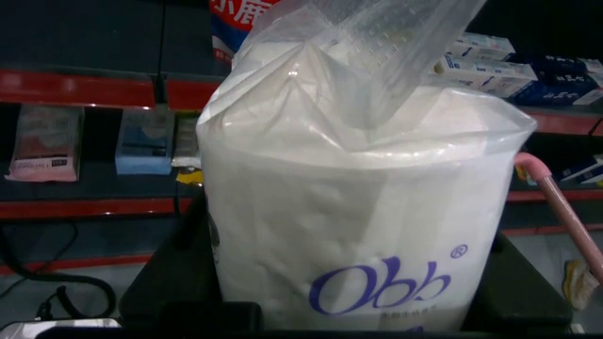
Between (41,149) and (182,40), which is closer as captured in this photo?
(182,40)

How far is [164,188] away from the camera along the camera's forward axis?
75.4cm

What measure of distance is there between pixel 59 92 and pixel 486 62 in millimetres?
632

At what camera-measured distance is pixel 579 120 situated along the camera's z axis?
0.627 m

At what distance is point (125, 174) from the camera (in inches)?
29.08

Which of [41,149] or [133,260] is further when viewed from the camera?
[133,260]

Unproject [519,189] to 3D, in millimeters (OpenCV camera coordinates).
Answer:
(761, 70, 1071)

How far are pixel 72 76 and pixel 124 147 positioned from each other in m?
0.376

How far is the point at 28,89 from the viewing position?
14.53 inches

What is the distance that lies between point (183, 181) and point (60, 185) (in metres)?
0.258

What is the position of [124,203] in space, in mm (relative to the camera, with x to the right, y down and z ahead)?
(-413, 81, 730)

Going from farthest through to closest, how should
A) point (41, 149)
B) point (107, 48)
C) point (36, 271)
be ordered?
point (36, 271)
point (41, 149)
point (107, 48)

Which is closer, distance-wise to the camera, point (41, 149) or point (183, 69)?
point (183, 69)

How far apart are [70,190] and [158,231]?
0.402 m

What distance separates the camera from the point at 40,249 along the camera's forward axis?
37.08 inches

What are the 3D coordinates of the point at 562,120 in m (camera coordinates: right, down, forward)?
(0.521, -0.099, 0.615)

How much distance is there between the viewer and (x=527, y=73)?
54.5cm

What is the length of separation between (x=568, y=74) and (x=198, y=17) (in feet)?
2.236

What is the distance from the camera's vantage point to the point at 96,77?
0.380 metres

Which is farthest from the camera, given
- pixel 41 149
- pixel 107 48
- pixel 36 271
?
pixel 36 271

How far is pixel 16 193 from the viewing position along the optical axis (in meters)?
0.664

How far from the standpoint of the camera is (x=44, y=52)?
1.218ft

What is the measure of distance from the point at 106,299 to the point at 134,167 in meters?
0.568
